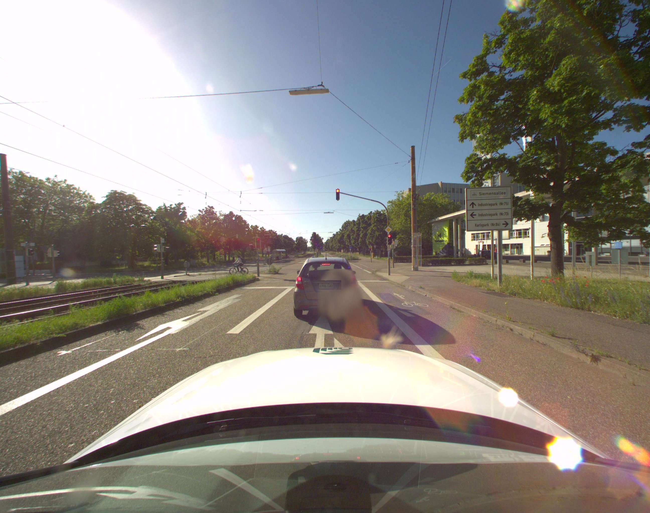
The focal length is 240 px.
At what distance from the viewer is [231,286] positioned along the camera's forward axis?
476 inches

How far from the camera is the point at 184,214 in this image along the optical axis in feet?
143

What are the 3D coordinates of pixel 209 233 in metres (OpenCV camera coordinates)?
(-28.06, -4.95, 56.60)

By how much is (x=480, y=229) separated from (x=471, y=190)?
64.7 inches

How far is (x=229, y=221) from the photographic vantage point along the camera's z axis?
69.6 m

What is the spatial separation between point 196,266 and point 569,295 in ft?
174

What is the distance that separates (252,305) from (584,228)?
13.8 meters

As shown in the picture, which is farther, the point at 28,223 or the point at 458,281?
the point at 28,223

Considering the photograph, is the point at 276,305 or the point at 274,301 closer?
the point at 276,305

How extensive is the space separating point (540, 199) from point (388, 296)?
942cm

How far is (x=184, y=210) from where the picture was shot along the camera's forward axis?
4508cm

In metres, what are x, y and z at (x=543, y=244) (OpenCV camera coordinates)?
(50.86, -2.53, 57.74)

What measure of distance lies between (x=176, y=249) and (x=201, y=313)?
1757 inches

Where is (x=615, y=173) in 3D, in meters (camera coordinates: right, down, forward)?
(9.89, -2.79, 8.41)

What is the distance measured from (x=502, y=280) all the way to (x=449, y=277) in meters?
3.09

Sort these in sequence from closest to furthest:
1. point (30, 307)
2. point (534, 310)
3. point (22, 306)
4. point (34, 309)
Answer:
point (534, 310) < point (34, 309) < point (30, 307) < point (22, 306)

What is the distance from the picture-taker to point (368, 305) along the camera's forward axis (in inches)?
298

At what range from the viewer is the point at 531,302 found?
7.31 m

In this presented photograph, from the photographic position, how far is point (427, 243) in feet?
193

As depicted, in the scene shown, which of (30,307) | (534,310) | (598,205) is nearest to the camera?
(534,310)

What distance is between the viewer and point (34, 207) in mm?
39095

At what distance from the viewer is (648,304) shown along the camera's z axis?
5.08m

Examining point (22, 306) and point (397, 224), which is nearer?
point (22, 306)
